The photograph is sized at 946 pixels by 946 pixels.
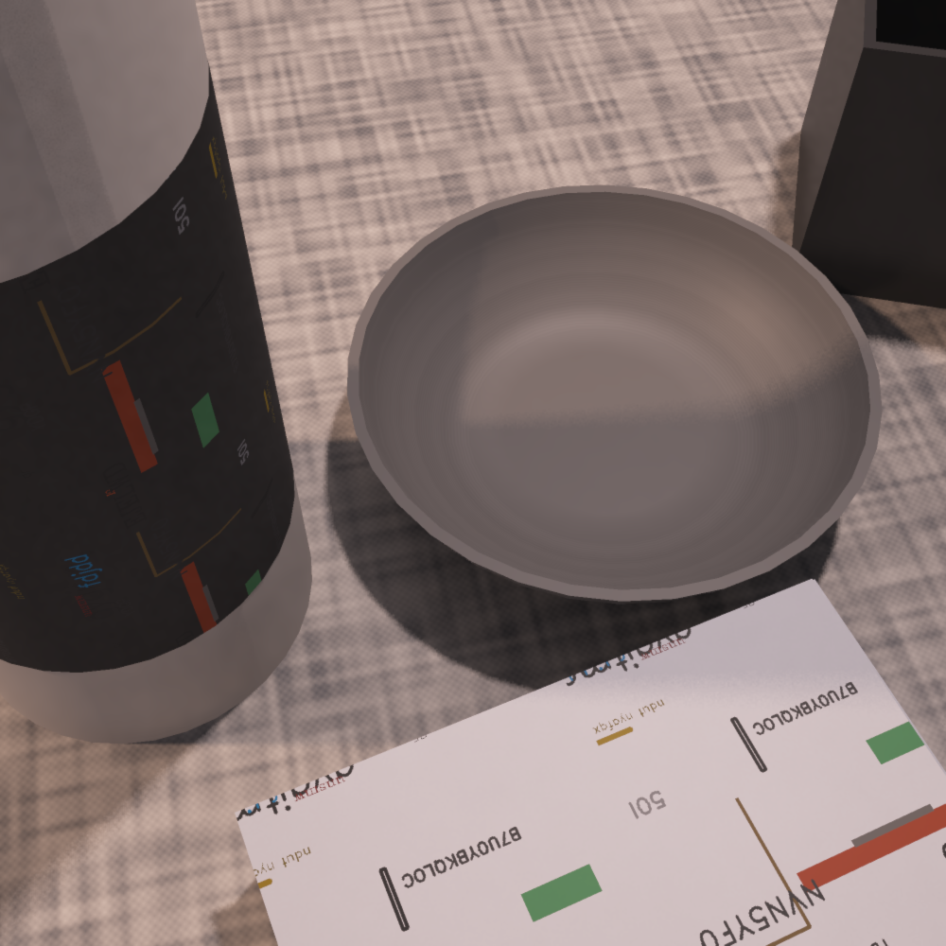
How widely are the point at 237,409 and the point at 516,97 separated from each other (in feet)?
0.794

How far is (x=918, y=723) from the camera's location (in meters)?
0.298

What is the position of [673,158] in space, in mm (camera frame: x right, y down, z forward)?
(68, -107, 414)

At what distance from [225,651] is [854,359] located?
0.181m

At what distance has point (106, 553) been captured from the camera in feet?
0.745

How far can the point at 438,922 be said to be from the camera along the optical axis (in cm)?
23.9

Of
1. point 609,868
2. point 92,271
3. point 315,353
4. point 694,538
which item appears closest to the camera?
point 92,271

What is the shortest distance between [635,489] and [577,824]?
0.357 feet

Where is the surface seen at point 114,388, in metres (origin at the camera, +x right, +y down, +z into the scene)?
(-0.058, -0.014, 0.197)

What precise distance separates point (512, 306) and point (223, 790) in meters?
0.162

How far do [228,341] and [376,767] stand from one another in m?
0.097

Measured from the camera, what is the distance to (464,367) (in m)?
0.352

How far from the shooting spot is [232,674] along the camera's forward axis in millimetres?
287

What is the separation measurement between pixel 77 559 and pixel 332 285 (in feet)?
0.572

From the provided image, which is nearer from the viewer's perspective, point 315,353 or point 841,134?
point 841,134

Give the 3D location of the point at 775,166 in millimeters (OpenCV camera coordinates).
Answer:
(103, -104, 412)

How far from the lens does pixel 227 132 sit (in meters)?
0.421

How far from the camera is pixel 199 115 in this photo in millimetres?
187

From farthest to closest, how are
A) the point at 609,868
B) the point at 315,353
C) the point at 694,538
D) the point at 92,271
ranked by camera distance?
the point at 315,353
the point at 694,538
the point at 609,868
the point at 92,271

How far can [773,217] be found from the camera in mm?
398

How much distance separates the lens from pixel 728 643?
27.3 centimetres

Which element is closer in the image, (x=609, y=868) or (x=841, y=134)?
(x=609, y=868)
